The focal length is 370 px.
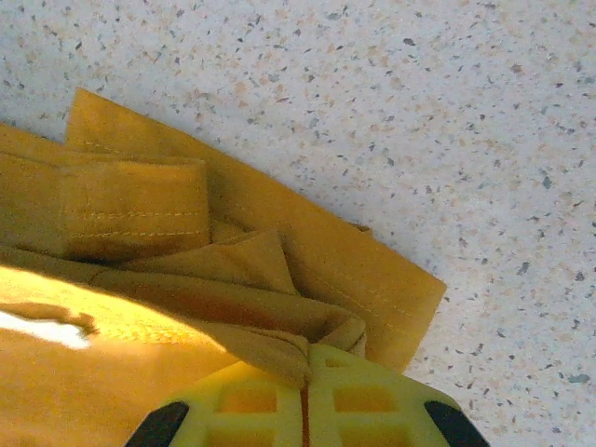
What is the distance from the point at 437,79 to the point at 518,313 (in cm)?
9.1

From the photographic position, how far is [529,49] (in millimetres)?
128

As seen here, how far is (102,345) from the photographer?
115mm

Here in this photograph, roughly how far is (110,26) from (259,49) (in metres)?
0.058

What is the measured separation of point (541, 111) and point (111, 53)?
0.160 m

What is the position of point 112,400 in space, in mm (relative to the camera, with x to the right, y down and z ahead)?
(-61, 57, 118)

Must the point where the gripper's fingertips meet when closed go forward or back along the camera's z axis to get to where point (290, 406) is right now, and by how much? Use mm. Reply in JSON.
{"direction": "back", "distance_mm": 30}

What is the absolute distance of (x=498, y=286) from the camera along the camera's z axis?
13.4 centimetres

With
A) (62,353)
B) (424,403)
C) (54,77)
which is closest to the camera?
(424,403)

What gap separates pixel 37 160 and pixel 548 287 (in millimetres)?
194

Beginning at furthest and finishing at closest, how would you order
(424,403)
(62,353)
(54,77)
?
(54,77), (62,353), (424,403)

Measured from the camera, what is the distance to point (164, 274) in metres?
0.109

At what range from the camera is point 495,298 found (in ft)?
0.440

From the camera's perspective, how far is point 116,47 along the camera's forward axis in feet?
0.449

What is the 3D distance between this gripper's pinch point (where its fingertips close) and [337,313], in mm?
25

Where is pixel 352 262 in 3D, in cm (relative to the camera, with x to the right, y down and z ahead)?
(1.9, 1.2, 12.9)

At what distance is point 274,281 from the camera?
11.6cm

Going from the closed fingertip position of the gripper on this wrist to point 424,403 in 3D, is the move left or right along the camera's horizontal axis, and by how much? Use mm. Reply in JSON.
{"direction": "right", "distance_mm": 20}

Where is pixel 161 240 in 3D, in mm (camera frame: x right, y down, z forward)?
(-43, 4, 112)

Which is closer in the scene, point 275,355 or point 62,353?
point 275,355

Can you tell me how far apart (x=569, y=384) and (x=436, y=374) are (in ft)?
0.161

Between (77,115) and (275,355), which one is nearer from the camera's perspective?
(275,355)

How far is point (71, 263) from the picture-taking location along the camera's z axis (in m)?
0.110

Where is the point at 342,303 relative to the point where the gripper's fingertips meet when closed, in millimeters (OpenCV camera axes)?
(14, -8, 35)

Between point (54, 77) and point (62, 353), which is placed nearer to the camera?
point (62, 353)

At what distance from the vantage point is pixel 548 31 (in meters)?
0.128

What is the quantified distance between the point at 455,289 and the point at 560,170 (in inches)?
2.23
